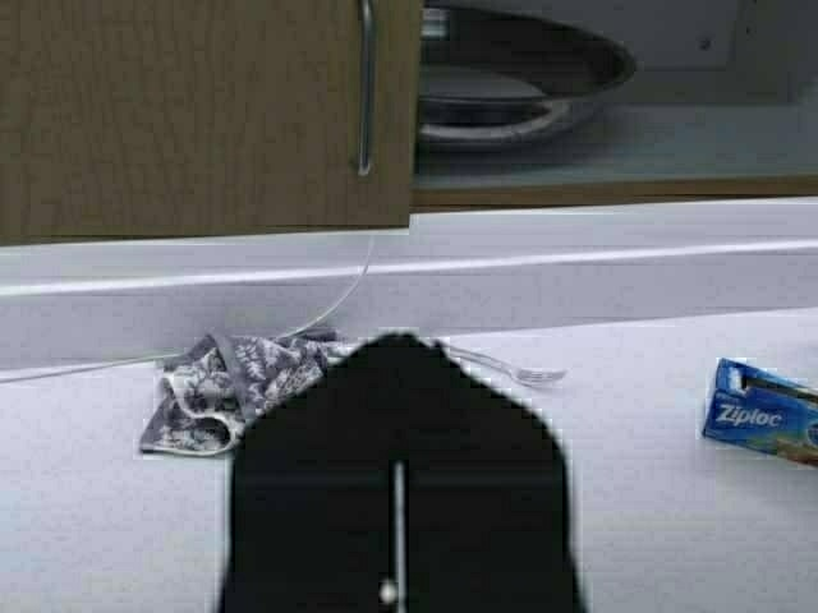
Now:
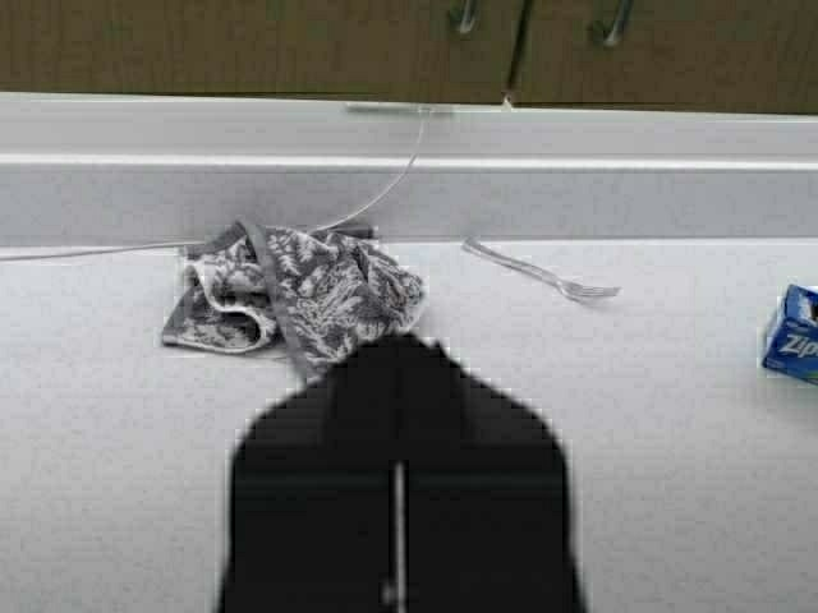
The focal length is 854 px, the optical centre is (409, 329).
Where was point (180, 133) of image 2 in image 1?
[152, 258]
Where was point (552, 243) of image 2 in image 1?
[504, 334]
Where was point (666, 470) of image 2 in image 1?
[609, 540]
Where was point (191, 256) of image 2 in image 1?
[167, 368]
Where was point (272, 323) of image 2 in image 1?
[241, 426]
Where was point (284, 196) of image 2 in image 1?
[250, 308]
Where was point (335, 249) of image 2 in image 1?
[297, 354]
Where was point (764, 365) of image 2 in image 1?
[704, 435]
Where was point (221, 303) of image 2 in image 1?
[194, 410]
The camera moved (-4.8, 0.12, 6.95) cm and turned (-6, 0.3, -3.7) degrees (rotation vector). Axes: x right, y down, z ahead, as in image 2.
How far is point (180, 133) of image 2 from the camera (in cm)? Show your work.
Match in image 1: (152, 258)
Lens distortion: small
With the camera's turn undone = (152, 258) rotated by (6, -0.3, 3.7) degrees = (151, 150)
Shift in x = 151 - 180 = -29 px
Pixels from centre = 151 - 409 = -258 px
Depth = (focal length · move right - pixels from centre · move ahead) / shift = (854 · (-4.8) - (-258) · 6.95) / (-29) = (-4099.2 - (-1793.1)) / (-29) = -2306.1 / (-29) = 79.5 cm
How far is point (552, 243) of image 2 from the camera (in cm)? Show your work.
Match in image 1: (504, 334)
Lens distortion: small
With the camera's turn undone = (504, 334) rotated by (6, -0.3, 3.7) degrees = (502, 250)
Shift in x = 502 - 552 = -50 px
Pixels from centre = 502 - 409 = 93 px
Depth = (focal length · move right - pixels from centre · move ahead) / shift = (854 · (-4.8) - 93 · 6.95) / (-50) = (-4099.2 - 646.35) / (-50) = -4745.55 / (-50) = 94.9 cm
